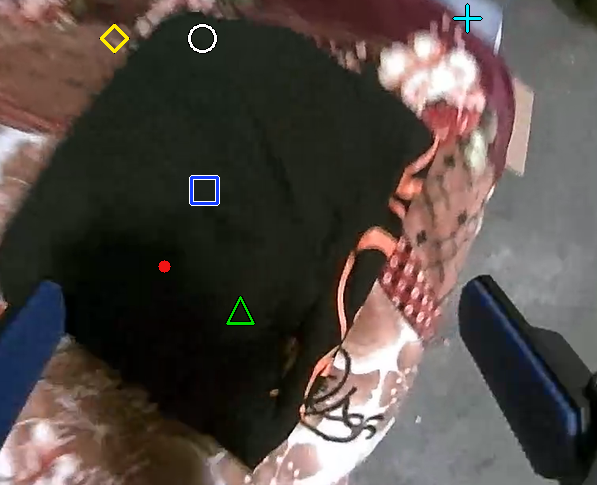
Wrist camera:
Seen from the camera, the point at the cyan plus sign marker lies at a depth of 0.538 meters.
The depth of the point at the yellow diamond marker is 0.550 meters.
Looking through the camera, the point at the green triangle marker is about 0.322 meters away.
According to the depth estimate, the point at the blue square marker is 0.349 meters from the camera.
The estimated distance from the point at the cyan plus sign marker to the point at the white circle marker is 0.346 meters.
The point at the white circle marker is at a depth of 0.400 meters.
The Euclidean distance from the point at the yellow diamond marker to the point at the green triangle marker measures 0.426 meters.
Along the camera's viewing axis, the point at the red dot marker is 0.329 meters out.
